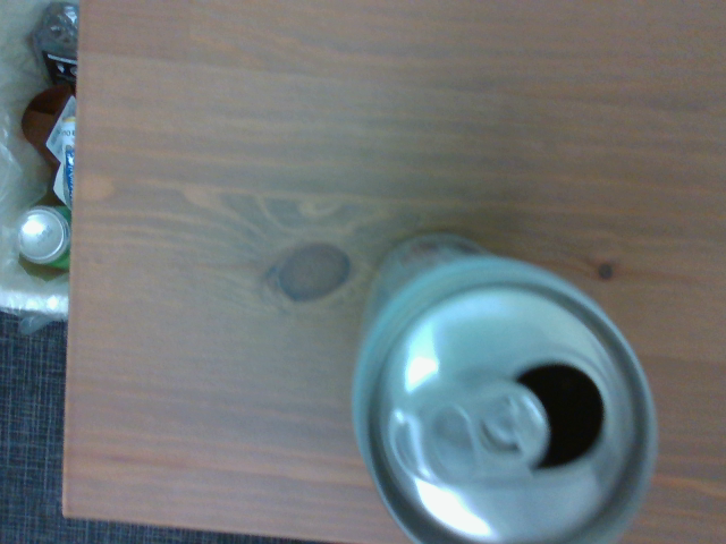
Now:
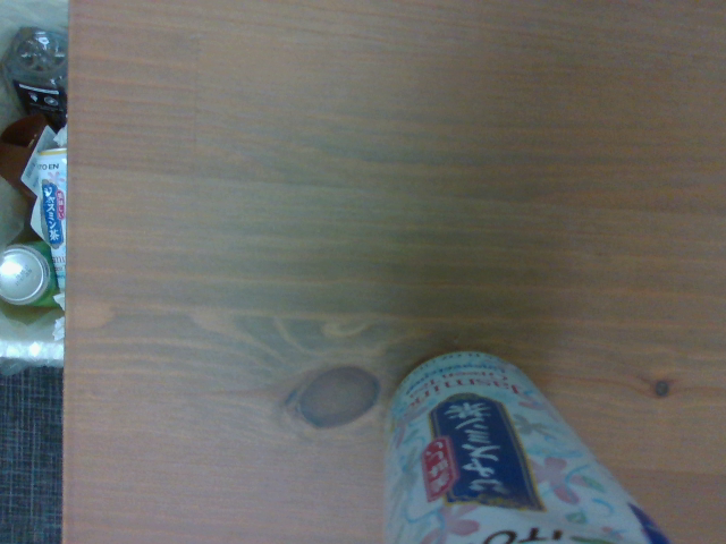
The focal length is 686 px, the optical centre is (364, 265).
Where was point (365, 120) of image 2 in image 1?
[339, 17]
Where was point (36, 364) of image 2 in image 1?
[54, 317]
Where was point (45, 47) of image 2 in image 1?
[73, 21]
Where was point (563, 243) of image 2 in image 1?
[515, 132]
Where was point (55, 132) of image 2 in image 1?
hidden
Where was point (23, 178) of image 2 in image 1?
[48, 144]
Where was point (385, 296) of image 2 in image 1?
[355, 178]
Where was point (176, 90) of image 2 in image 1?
out of view
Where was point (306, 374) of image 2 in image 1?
[284, 249]
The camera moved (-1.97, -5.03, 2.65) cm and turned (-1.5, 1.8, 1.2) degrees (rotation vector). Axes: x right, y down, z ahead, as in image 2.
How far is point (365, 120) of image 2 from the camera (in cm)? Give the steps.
In image 1: (339, 17)
Lens distortion: small
With the camera's turn undone = (339, 17) rotated by (1.5, -1.8, -1.2) degrees = (312, -3)
Disparity in y = -3 - 120 = -123 px
Pixels from centre = -3 - 265 = -268 px
Depth = (focal length * move down - pixels from centre * move ahead) / disparity = (686 * (-5.03) - (-268) * 2.65) / (-123) = (-3450.58 - (-710.2)) / (-123) = -2740.38 / (-123) = 22.3 cm
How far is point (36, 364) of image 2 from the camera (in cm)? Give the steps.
In image 1: (54, 317)
Lens distortion: small
With the camera's turn undone = (54, 317) rotated by (1.5, -1.8, -1.2) degrees = (29, 306)
Disparity in y = 306 - 364 = -58 px
Pixels from centre = 306 - 265 = 41 px
Depth = (focal length * move down - pixels from centre * move ahead) / disparity = (686 * (-5.03) - 41 * 2.65) / (-58) = (-3450.58 - 108.65) / (-58) = -3559.23 / (-58) = 61.4 cm
